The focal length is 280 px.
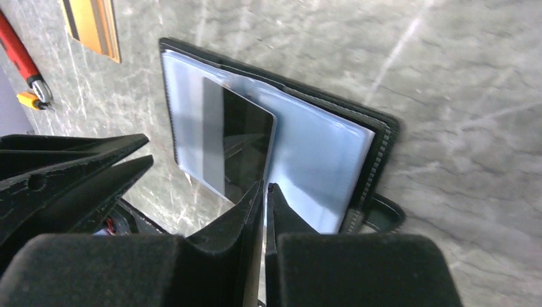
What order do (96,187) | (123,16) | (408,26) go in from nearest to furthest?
(408,26), (96,187), (123,16)

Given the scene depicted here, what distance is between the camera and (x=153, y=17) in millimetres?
183

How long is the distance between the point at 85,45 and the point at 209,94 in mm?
153

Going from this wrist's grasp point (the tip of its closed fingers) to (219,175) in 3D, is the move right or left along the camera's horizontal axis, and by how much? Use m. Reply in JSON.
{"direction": "left", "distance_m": 0.035}

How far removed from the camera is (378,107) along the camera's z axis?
11.9 cm

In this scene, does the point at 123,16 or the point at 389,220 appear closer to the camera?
the point at 389,220

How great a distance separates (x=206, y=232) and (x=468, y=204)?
10.5 cm

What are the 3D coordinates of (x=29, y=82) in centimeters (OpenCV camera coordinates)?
(-33.9, -9.6, 37.6)

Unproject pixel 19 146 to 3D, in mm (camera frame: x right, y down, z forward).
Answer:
(-154, -4, 164)

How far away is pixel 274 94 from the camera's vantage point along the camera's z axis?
5.70 inches

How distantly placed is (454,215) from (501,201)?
18 mm

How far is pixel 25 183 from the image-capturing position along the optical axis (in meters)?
0.127

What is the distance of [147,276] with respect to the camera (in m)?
0.030

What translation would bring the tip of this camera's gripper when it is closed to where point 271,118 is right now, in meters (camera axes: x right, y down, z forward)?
(0.003, -0.037, 0.001)

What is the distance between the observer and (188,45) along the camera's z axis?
0.571ft

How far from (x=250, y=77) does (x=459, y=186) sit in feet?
0.365

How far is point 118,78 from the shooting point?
0.811 feet

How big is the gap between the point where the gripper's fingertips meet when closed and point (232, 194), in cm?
5.8

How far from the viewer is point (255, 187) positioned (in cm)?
13.5

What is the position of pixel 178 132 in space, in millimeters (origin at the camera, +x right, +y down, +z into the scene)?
(-75, -15, 212)

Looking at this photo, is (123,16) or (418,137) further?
(123,16)

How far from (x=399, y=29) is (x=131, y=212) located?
0.397 m

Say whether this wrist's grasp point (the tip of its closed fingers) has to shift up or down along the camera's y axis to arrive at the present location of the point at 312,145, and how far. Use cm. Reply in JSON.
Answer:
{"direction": "up", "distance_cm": 2.2}

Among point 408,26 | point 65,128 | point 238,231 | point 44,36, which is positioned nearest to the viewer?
point 238,231

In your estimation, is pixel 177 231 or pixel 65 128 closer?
pixel 177 231

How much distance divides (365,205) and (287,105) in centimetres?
6.4

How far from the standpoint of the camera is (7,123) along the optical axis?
0.542m
